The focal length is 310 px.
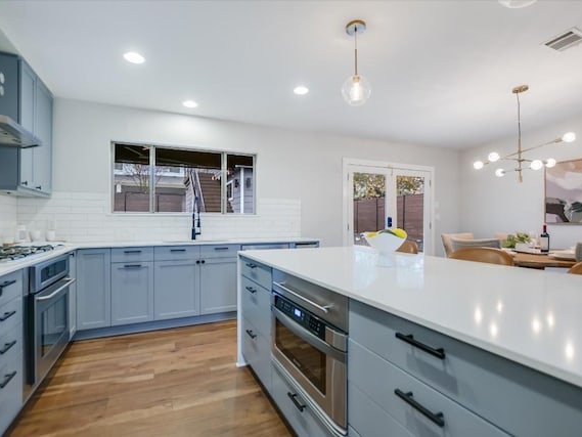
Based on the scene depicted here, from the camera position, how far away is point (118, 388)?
2.12 m

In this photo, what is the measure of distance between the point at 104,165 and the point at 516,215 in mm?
6047

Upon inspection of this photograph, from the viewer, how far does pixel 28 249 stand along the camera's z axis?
2.33 metres

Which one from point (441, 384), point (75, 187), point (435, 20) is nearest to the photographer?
point (441, 384)

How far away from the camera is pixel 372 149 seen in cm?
520

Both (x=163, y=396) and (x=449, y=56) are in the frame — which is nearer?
(x=163, y=396)

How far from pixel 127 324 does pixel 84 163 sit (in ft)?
6.12

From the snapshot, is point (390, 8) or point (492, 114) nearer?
point (390, 8)

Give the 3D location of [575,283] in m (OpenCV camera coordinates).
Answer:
(1.16, 0.27, 1.23)

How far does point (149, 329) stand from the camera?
3.26m

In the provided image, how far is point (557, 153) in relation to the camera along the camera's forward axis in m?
4.45

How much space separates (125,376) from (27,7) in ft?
8.53

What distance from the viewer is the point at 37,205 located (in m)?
3.25

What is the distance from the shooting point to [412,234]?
5758mm

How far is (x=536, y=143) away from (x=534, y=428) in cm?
553

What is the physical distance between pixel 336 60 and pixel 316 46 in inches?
11.3

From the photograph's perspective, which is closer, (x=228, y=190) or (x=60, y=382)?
(x=60, y=382)

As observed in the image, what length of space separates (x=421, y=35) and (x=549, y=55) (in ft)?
4.15

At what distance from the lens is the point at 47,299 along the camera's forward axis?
2.10 meters

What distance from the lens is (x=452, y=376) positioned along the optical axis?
74 centimetres

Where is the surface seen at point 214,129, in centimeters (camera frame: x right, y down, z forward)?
(-102, -119, 409)

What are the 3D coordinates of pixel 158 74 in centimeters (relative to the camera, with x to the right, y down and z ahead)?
(-124, -135, 287)

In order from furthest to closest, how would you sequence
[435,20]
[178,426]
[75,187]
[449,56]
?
[75,187] > [449,56] > [435,20] > [178,426]
